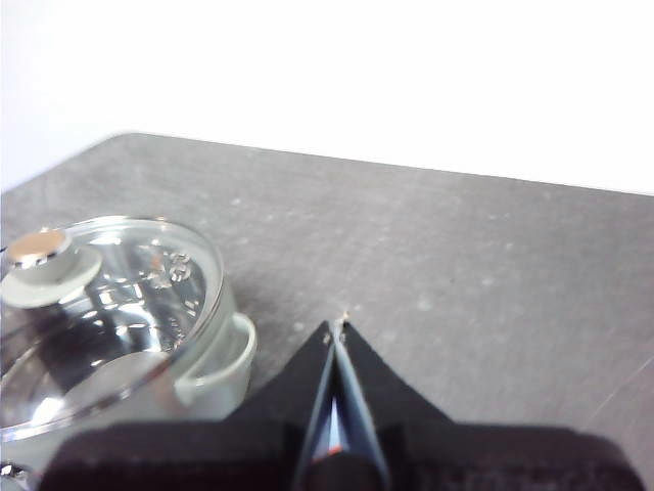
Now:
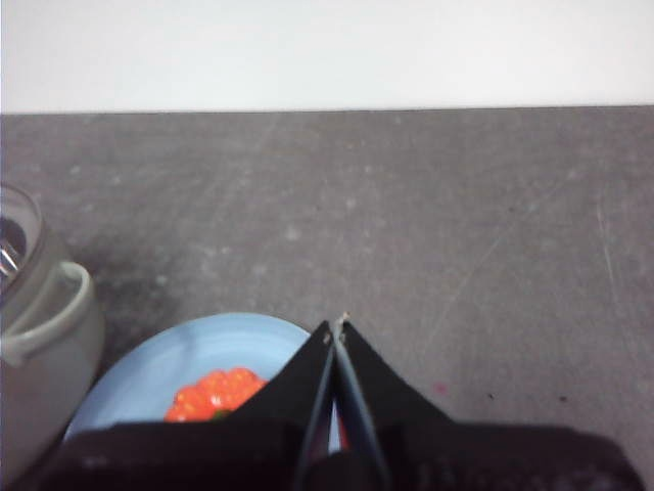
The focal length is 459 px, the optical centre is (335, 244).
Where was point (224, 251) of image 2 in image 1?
[357, 308]
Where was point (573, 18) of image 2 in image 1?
out of view
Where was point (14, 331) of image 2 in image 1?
[191, 375]
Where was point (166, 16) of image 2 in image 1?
[335, 73]
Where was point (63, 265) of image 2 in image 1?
[234, 317]
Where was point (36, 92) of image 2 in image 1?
[212, 124]
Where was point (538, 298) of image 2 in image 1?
out of view
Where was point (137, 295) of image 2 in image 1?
[276, 336]
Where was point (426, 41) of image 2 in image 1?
[593, 121]
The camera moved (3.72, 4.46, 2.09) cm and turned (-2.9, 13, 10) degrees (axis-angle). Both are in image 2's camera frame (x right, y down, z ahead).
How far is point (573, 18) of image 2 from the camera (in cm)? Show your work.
Match in image 1: out of view, so can't triangulate
Estimated depth ≈ 64.8 cm
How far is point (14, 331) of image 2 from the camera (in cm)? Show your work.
Match in image 1: (191, 375)
Lens distortion: small
With the camera's turn undone = (191, 375) rotated by (2.9, -13, -10) degrees = (96, 396)
Parallax in x = 96 - 14 = 82 px
Pixels from centre = 96 - 335 = -239 px
Depth = (focal length · move right - pixels from centre · move ahead) / parallax = (459 · 3.72 - (-239) · 2.09) / 82 = (1707.48 - (-499.51)) / 82 = 2206.99 / 82 = 26.9 cm
